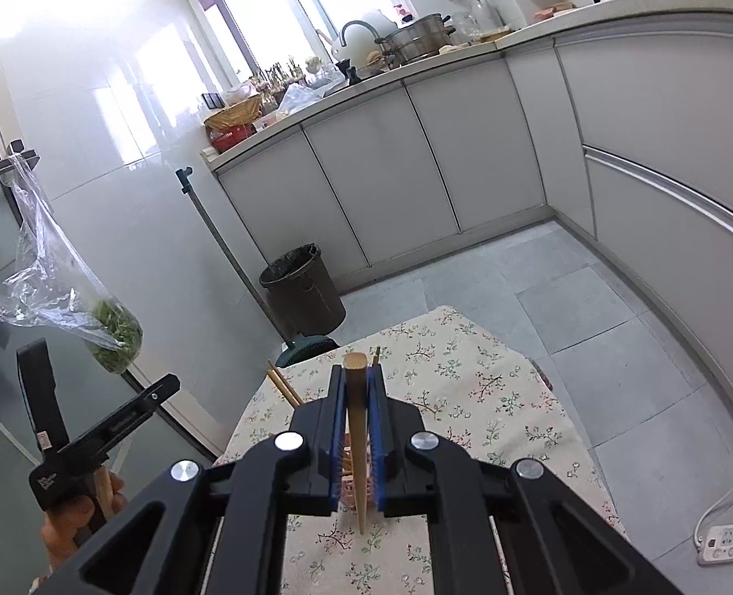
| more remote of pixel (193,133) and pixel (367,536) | pixel (193,133) |
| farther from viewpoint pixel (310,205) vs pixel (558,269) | pixel (310,205) |
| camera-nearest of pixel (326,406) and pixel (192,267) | pixel (326,406) |
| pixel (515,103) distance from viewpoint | 103 centimeters |
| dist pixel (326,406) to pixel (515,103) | 133 centimeters |
